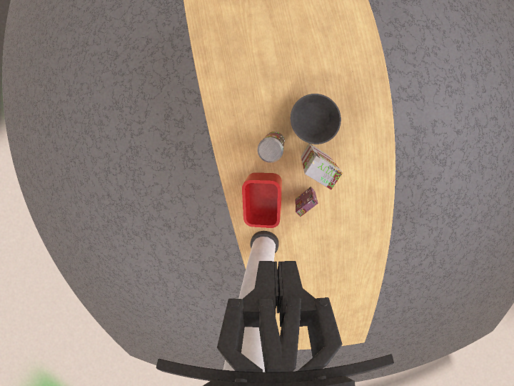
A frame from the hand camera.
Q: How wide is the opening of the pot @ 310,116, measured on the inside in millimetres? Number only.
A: 112
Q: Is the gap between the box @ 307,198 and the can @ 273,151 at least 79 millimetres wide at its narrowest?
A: Yes
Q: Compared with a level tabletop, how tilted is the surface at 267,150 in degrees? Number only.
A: 0
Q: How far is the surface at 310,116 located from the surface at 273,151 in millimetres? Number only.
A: 170
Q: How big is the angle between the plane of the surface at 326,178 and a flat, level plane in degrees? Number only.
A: 0
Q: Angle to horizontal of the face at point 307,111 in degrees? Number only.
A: 0
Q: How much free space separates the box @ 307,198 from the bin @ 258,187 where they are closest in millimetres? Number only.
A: 39
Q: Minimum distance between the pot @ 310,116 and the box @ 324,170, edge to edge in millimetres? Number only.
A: 7
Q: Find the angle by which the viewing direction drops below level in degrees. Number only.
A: 66
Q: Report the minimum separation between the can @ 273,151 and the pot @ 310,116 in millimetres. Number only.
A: 32
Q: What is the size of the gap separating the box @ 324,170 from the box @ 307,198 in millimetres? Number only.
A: 57
